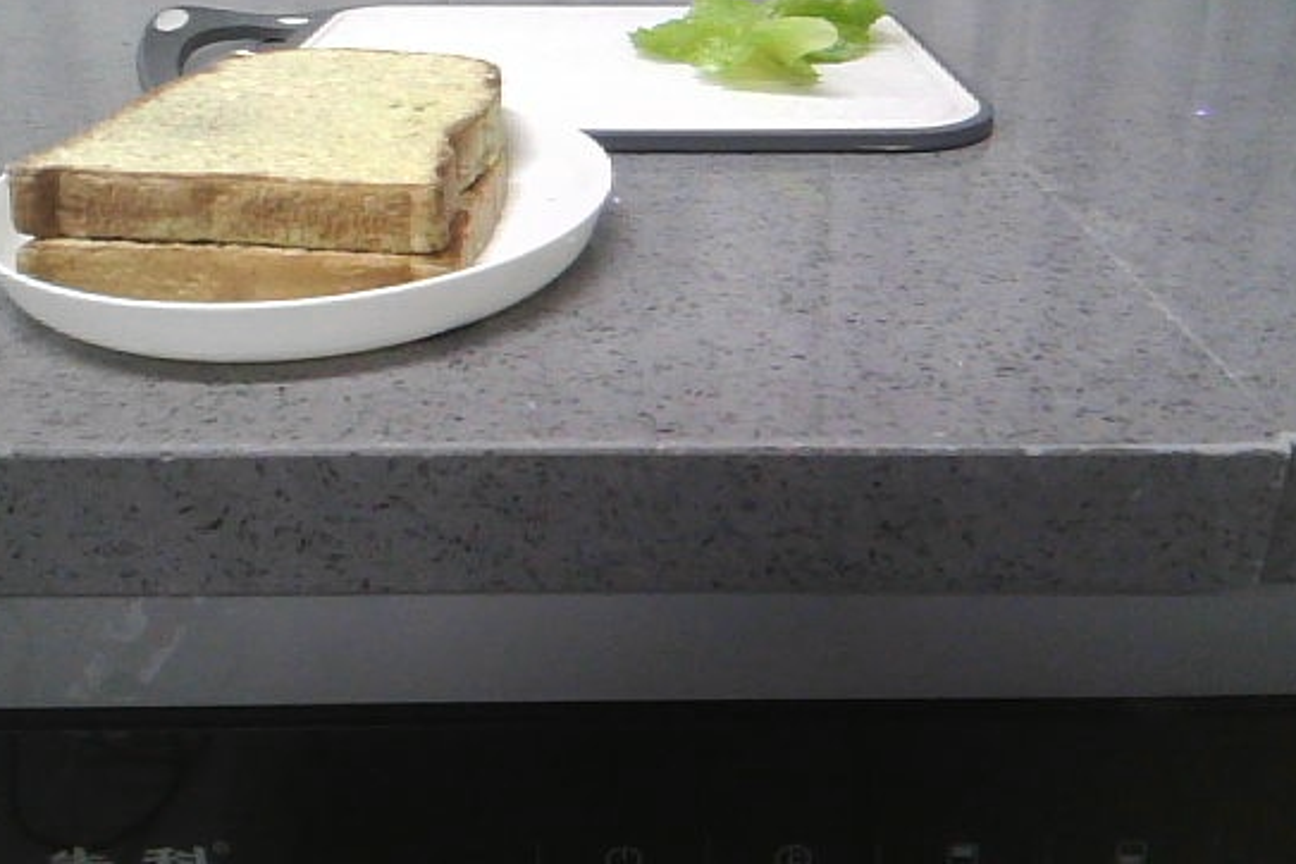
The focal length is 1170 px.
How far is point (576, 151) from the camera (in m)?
0.397
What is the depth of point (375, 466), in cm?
25.9
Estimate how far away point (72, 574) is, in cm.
27.0
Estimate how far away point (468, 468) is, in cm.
26.0
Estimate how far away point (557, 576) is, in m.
0.271
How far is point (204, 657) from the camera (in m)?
0.303
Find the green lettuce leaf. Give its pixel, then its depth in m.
(817, 17), 0.551 m
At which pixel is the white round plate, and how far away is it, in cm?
(557, 187), 39.8 cm
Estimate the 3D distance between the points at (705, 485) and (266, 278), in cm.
12.5
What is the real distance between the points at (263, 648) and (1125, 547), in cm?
21.3
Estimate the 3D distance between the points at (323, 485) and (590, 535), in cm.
6.1
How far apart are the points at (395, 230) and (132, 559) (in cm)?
9.8
